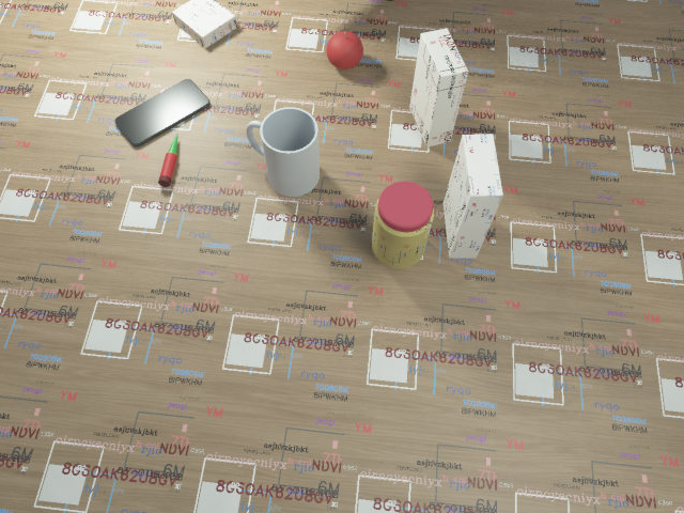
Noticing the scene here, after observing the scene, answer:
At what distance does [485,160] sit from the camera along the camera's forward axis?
82.8cm

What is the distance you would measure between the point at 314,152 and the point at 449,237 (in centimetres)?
23.8

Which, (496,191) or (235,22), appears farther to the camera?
(235,22)

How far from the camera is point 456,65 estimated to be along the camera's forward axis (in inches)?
36.05

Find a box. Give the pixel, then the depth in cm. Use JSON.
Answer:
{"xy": [204, 20], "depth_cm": 114.3}

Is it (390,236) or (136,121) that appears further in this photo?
(136,121)

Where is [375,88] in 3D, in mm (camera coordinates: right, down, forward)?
(59, -294, 1111)

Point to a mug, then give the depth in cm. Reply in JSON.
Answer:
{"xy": [289, 137], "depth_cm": 100.1}

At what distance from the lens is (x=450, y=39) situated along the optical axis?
0.940 meters

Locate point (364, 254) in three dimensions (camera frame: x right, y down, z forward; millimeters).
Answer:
(35, -3, 961)

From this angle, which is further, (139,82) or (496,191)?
(139,82)

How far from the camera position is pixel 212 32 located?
44.68 inches

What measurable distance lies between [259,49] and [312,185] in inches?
12.48

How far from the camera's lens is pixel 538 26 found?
118.2cm

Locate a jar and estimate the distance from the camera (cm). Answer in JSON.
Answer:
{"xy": [402, 224], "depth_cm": 84.3}

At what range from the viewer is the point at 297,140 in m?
1.008

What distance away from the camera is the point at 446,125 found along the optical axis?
1014 mm

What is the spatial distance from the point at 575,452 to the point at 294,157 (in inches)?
21.78

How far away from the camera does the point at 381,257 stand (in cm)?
93.5

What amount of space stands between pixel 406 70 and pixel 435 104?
20.2cm
